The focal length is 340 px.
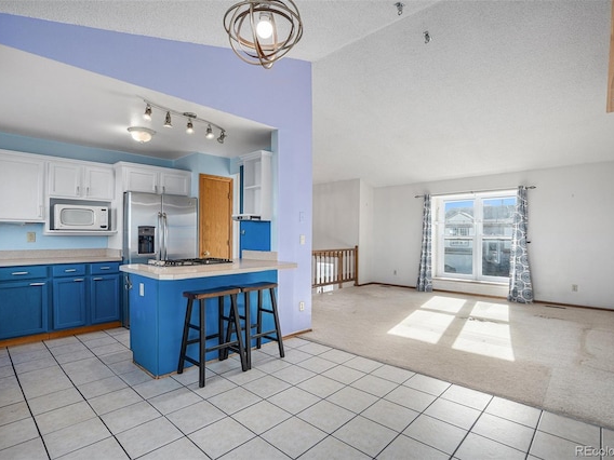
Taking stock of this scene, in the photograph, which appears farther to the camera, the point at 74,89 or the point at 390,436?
the point at 74,89

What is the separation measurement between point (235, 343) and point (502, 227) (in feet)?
19.3

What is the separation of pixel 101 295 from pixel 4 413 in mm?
2025

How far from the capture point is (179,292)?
3.01 metres

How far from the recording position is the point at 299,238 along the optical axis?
4187 mm

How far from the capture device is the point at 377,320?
16.1 feet

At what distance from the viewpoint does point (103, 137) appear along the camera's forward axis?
4.20 m

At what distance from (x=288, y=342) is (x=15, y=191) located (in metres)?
3.57

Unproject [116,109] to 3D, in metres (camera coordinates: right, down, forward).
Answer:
(-1.88, -1.18, 3.28)

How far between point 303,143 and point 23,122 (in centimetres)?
309

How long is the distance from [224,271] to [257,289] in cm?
44

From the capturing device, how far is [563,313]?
210 inches

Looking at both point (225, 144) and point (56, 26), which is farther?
point (225, 144)

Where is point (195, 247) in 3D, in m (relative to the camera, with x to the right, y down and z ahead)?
(-1.64, 0.26, 4.91)

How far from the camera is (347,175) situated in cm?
773

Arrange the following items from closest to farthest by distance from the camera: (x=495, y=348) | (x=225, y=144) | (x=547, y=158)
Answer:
(x=495, y=348)
(x=225, y=144)
(x=547, y=158)

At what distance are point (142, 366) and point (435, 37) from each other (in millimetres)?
4388

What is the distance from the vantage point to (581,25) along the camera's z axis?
10.5ft

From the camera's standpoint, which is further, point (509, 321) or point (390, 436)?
point (509, 321)

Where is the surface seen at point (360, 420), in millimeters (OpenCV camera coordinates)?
(351, 1259, 2245)

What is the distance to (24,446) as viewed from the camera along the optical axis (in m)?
1.91

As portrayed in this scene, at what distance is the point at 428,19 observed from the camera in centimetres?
346

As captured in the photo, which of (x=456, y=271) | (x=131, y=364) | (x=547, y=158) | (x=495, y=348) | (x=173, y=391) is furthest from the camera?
(x=456, y=271)
